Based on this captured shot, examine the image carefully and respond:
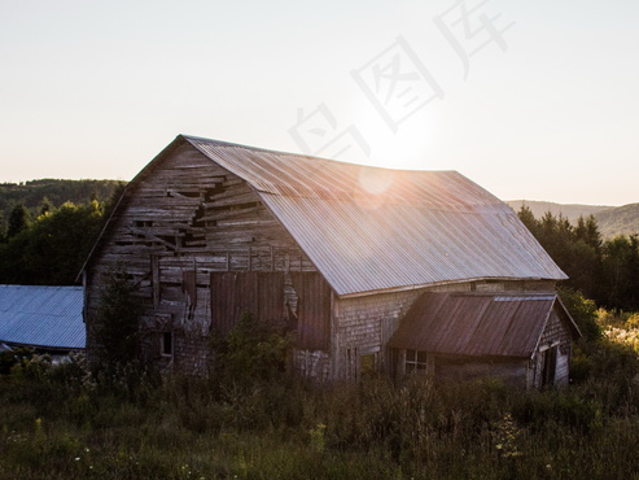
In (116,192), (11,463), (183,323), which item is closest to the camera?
(11,463)

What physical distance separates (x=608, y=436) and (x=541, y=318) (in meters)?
6.63

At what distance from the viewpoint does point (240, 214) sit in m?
16.6

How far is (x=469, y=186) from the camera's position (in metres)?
29.2

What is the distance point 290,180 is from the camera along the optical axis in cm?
1819

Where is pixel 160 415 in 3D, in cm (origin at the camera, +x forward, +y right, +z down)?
(1193, -314, 347)

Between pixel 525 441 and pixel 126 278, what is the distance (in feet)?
46.4

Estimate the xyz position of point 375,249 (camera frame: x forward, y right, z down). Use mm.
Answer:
(17117, 1611, 282)

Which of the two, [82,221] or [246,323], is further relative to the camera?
[82,221]

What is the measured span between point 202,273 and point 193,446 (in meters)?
8.45

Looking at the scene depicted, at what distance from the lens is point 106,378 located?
16231 millimetres

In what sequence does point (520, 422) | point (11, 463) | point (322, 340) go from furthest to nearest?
point (322, 340)
point (520, 422)
point (11, 463)

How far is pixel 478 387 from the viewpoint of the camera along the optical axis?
11605mm

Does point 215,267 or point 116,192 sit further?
point 116,192

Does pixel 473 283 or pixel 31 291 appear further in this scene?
pixel 31 291

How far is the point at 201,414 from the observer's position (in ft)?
37.8

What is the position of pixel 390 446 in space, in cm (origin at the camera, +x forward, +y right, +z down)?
(908, 110, 319)

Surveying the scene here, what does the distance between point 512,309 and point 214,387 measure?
7.85 metres

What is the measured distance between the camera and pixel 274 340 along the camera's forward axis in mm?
14870

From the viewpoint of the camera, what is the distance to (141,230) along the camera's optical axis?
19096 millimetres

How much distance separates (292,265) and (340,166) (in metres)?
8.70

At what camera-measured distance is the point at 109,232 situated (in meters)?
20.1

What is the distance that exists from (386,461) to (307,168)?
545 inches
